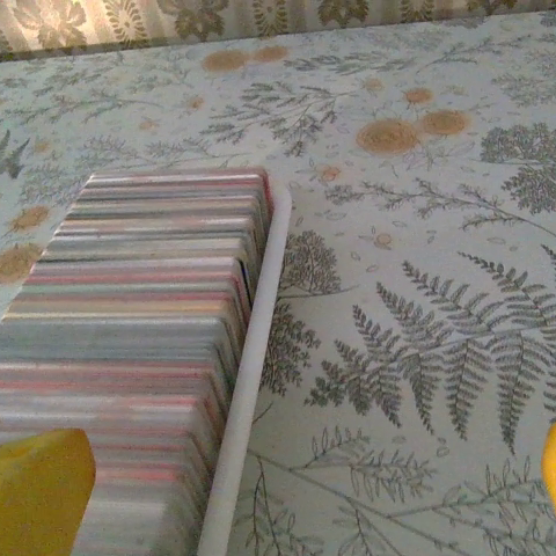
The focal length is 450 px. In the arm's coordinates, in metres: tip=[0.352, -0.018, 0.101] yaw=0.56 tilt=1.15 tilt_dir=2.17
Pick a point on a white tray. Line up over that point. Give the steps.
White tray: pixel (247, 382)
Spot straight below the gripper: (339, 538)
Offset right in the picture ≈ -0.026 m
Offset up in the picture ≈ 0.039 m
Picture right, in the arm's axes = (cos(yaw), sin(yaw)) = (cos(0.56), sin(0.56)) = (0.847, 0.531)
Picture up, in the arm's axes = (-sin(yaw), cos(yaw)) = (-0.531, 0.847)
Move = offset right × picture right + offset up × picture up = -0.026 × (0.847, 0.531) + 0.039 × (-0.531, 0.847) = (-0.043, 0.019) m
Target = tip + move = (0.352, -0.018) + (-0.043, 0.019) = (0.309, 0.001) m
Distance to move = √((-0.043)² + 0.019²) = 0.047 m
Already lined up (within 0.02 m)? 0.047 ≥ 0.02, so no
